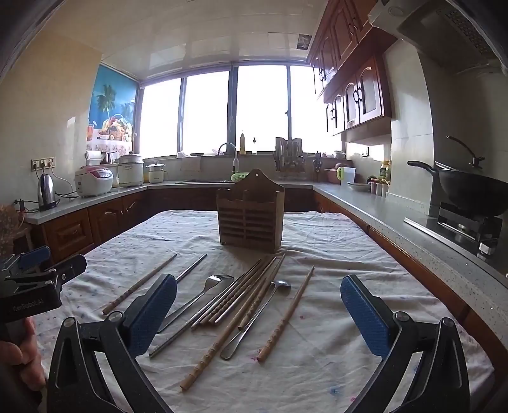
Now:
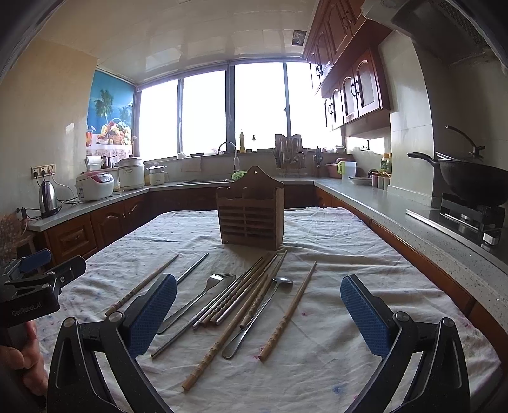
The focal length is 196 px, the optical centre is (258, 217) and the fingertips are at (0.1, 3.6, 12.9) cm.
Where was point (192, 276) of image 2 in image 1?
[191, 276]
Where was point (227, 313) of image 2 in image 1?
[225, 314]
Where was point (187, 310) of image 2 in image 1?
[185, 310]
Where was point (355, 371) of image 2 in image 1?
[351, 374]
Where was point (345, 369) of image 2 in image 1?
[342, 372]
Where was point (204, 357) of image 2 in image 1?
[203, 357]
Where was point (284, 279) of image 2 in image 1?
[282, 282]
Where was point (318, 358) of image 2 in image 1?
[315, 360]
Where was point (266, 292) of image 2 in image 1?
[264, 295]
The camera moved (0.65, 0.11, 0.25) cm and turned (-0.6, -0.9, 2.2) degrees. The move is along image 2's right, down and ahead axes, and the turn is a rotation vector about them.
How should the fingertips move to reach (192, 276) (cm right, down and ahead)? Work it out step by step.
Same point in image 1: (191, 276)
Lens distortion: small
With the camera's turn undone = (191, 276) rotated by (0.6, 0.9, -2.2) degrees = (197, 276)
Shift in x = 197 - 192 = 5 px, too small to triangulate
Depth by eye ≈ 32.0 cm
Right of the camera ≈ -11.5 cm
Down from the camera ≈ 10.5 cm
Offset = (right, down, depth) - fingertips = (-11.5, 10.5, 32.0) - (0.1, 3.6, 12.9) = (-11.6, 6.9, 19.1) cm
Between the fingers? no
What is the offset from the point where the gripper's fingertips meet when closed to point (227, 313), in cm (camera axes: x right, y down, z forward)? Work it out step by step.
Same point in image 1: (225, 314)
Lens distortion: too large to triangulate
Depth by eye ≈ 23.1 cm
Right of the camera ≈ -4.0 cm
Down from the camera ≈ 12.6 cm
Offset = (right, down, depth) - fingertips = (-4.0, 12.6, 23.1) - (0.1, 3.6, 12.9) = (-4.1, 9.0, 10.2) cm
Between the fingers? no
